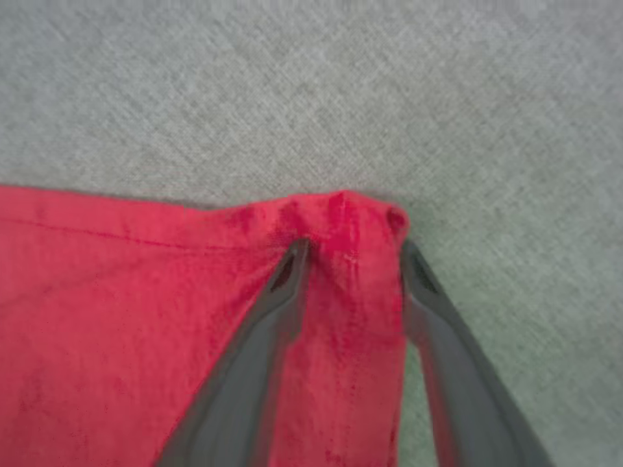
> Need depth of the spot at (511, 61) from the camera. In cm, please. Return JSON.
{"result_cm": 8.1}
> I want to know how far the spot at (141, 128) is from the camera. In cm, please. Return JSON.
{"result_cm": 9.3}
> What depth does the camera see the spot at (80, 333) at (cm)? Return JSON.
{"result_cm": 10.8}
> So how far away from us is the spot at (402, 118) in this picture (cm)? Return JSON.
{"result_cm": 8.5}
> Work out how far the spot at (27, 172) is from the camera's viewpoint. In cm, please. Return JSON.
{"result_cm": 10.0}
